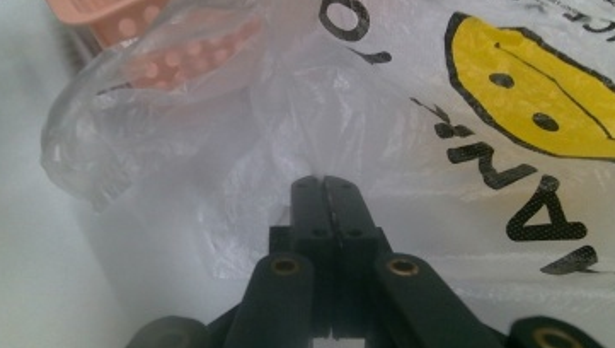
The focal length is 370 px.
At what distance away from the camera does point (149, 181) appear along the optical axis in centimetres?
21.9

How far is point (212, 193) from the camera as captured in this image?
208 millimetres

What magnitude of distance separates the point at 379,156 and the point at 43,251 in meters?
0.20

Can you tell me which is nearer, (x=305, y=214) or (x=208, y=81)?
(x=305, y=214)

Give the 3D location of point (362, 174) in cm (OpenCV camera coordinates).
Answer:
(2.9, 0.1, 20.0)

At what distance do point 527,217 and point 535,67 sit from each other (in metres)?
0.10

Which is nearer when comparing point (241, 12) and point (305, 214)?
point (305, 214)

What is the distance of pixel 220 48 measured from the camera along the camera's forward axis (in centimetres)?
23.4

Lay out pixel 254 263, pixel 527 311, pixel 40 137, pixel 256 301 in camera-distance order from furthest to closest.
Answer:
pixel 40 137, pixel 254 263, pixel 527 311, pixel 256 301

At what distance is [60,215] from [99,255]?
0.04 metres

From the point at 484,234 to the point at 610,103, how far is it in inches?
4.29

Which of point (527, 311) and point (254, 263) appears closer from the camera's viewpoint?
point (527, 311)

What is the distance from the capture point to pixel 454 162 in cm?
19.9

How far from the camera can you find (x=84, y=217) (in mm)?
212

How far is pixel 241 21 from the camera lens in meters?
0.23

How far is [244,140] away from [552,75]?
0.608 ft

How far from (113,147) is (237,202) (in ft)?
0.32

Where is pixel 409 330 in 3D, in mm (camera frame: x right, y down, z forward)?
(15, 24, 56)

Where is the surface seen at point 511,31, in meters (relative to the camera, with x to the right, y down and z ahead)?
(0.134, -0.093, 0.252)

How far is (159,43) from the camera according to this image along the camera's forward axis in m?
0.21

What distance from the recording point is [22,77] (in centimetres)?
29.5

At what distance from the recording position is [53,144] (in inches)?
9.06

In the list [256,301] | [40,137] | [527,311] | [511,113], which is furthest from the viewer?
[40,137]
